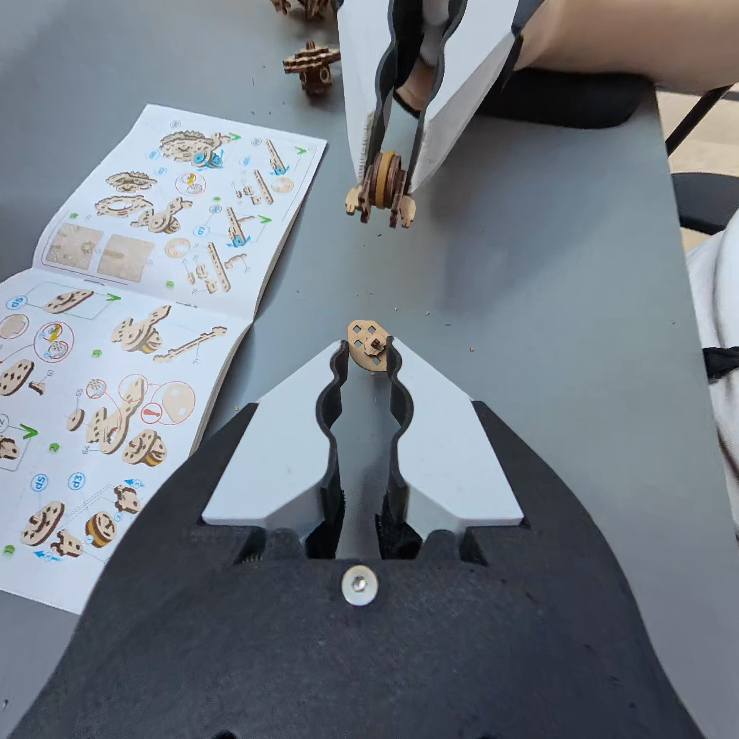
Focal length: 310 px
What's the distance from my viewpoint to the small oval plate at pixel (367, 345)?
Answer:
It's about 15 centimetres away.
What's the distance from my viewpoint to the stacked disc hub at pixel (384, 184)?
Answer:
It's about 12 centimetres away.
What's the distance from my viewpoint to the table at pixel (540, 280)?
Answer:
It's about 20 centimetres away.
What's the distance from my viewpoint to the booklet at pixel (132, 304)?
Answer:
It's about 18 centimetres away.
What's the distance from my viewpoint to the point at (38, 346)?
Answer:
It's about 16 centimetres away.
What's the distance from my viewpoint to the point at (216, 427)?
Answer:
It's about 16 centimetres away.
